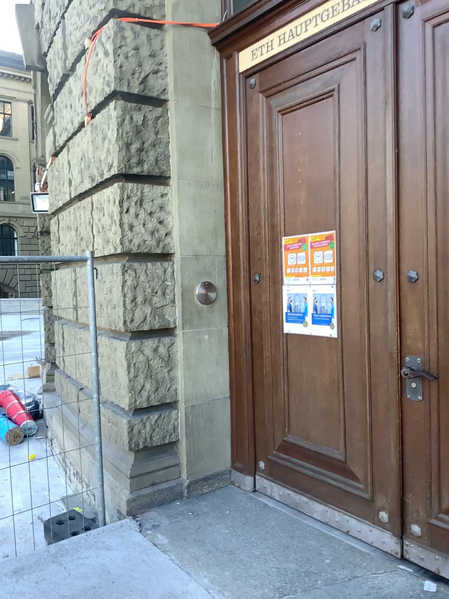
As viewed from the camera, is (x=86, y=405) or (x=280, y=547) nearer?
(x=280, y=547)

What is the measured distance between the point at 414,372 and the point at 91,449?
2.46m

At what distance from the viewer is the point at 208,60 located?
3391 millimetres

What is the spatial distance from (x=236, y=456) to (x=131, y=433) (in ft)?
2.67

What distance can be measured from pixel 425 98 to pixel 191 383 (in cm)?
221

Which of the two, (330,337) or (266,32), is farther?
(266,32)

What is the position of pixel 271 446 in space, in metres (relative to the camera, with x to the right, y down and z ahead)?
(0.32, 1.02, 3.29)

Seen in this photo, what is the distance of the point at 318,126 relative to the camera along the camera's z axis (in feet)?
9.34

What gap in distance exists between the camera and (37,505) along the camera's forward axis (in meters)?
3.94

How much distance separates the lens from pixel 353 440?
275 centimetres

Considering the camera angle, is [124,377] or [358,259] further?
[124,377]

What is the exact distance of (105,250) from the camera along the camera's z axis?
347cm

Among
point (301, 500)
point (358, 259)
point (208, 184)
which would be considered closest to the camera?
point (358, 259)

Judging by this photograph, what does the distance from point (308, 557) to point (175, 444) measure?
45.5 inches

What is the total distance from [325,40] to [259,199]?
995 mm

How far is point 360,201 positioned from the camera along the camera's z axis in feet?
8.66

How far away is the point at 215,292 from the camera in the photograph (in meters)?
3.45

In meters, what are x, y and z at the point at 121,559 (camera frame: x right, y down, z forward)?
(-0.54, 1.42, 2.63)

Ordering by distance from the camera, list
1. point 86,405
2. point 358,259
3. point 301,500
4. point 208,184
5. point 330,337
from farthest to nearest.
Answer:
point 86,405 > point 208,184 > point 301,500 > point 330,337 > point 358,259

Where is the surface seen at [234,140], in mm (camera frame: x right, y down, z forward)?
(71, -1052, 3418)

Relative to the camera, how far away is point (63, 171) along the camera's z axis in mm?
4465

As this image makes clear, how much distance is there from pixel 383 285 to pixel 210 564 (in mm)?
1692

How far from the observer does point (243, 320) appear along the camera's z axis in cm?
342
